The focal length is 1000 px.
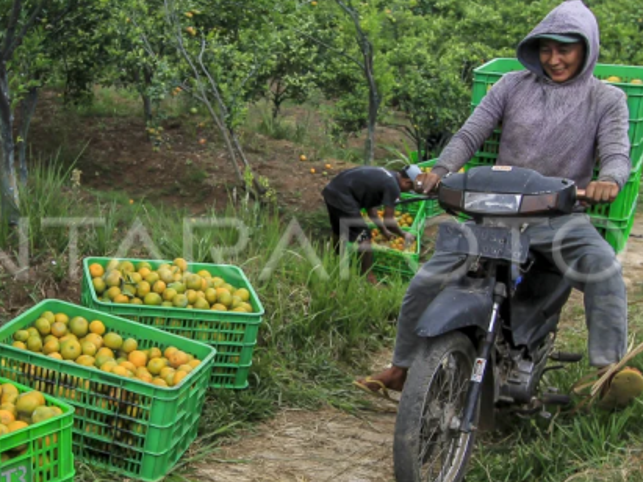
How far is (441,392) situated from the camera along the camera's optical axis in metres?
4.04

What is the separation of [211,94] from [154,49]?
1099mm

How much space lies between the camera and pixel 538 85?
4.77 m

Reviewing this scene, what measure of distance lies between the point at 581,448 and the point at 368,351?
1.92 m

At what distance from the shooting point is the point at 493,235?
3.99 metres

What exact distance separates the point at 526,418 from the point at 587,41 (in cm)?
176

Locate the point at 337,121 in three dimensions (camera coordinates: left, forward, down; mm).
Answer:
(-203, 13429, -1606)

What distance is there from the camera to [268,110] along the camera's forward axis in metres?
16.9

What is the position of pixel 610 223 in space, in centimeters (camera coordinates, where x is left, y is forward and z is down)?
(-154, 545, -10)

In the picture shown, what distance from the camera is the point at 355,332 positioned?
19.9 feet

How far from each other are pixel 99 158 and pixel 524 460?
843 centimetres

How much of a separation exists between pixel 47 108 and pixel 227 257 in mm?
7958

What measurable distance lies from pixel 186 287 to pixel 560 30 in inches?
88.6

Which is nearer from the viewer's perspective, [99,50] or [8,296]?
[8,296]

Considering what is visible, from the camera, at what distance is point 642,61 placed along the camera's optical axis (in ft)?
51.9

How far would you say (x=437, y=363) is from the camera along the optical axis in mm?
3782

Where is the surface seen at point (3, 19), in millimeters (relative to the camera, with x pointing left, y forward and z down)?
(2518, 7760, -1757)

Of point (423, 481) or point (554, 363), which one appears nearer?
point (423, 481)

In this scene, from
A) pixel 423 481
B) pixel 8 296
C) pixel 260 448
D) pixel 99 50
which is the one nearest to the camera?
pixel 423 481

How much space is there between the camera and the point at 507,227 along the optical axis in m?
4.00

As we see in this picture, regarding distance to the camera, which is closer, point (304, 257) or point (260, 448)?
point (260, 448)

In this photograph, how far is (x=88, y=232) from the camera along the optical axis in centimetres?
622

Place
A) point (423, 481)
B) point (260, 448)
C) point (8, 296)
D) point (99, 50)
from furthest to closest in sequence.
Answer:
point (99, 50) → point (8, 296) → point (260, 448) → point (423, 481)
